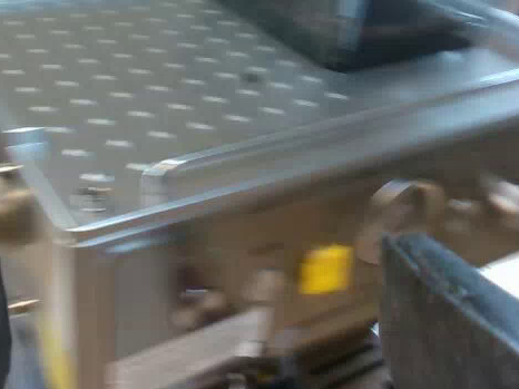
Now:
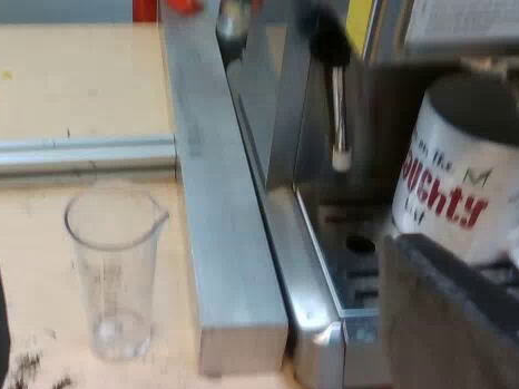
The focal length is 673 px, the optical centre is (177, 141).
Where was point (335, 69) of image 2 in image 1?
hidden
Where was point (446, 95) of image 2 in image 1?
hidden
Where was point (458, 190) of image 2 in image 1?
out of view
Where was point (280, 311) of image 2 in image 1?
out of view
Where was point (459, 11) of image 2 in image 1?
[157, 366]
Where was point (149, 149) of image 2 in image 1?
out of view
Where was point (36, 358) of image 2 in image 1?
out of view
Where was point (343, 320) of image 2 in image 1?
out of view
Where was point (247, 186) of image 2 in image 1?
out of view
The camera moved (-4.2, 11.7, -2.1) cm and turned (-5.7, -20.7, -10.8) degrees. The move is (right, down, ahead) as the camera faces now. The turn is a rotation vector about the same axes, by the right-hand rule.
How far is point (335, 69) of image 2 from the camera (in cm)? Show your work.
In image 1: hidden, so can't triangulate
Depth ≈ 40.9 cm
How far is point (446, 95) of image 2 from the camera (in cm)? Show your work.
In image 1: hidden, so can't triangulate
Depth ≈ 39.6 cm
